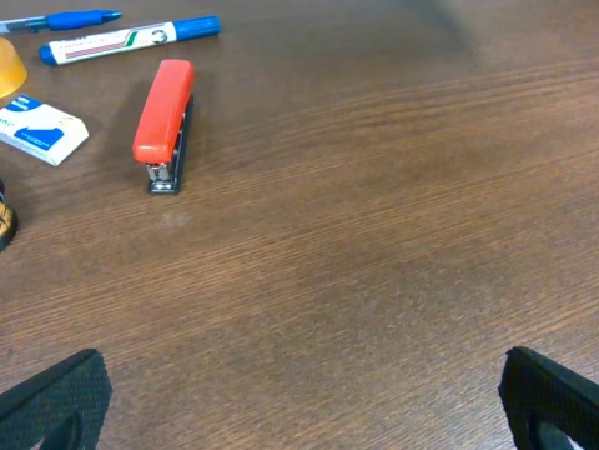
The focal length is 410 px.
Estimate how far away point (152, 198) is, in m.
0.25
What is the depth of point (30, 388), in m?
0.07
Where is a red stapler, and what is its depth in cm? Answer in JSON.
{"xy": [161, 136], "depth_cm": 22.1}
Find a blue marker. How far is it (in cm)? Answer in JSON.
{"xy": [61, 51], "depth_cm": 29.9}
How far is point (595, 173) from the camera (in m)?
0.30
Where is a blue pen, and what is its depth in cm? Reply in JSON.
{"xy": [75, 19], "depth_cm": 33.0}
